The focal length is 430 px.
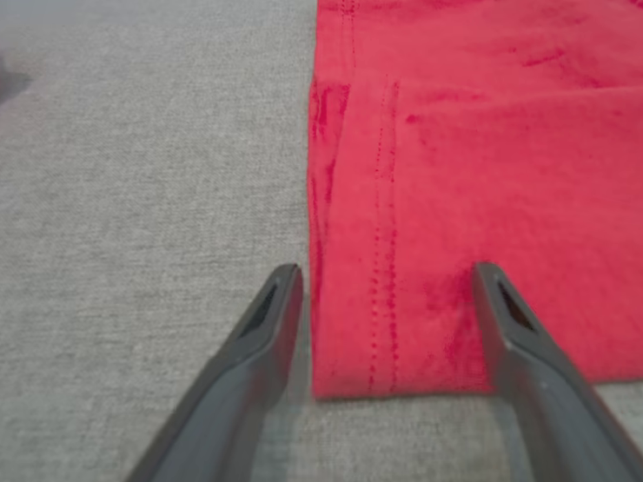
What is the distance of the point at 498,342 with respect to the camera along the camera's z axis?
0.08 m

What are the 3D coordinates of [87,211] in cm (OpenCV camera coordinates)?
(-7.2, -0.9, 14.6)

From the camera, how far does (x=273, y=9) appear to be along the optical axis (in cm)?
24.0

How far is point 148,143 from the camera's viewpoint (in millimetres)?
165

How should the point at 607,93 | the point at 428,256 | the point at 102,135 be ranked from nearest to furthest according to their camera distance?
the point at 428,256 < the point at 607,93 < the point at 102,135

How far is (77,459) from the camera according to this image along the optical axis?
0.10m

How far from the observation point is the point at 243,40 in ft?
0.70

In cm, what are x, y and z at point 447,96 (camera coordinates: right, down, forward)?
(4.7, -5.4, 15.2)

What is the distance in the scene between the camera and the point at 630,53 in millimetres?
155

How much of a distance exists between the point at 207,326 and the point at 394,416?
5.2 cm

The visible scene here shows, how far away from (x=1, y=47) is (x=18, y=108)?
0.08 m

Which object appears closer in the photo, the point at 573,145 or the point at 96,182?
the point at 573,145

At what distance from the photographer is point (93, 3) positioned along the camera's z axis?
0.28 meters

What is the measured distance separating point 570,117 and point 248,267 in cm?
11.5

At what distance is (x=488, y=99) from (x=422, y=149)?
0.122ft

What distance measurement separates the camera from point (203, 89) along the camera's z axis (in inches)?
7.29

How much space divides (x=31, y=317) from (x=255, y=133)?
87mm

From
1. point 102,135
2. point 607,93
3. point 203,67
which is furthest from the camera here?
point 203,67

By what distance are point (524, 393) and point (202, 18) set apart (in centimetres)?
24.4

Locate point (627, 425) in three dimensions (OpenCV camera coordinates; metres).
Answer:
(0.067, 0.041, 0.082)

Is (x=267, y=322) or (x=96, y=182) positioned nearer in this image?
(x=267, y=322)

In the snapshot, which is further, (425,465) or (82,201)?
(82,201)

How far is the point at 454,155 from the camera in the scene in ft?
0.44
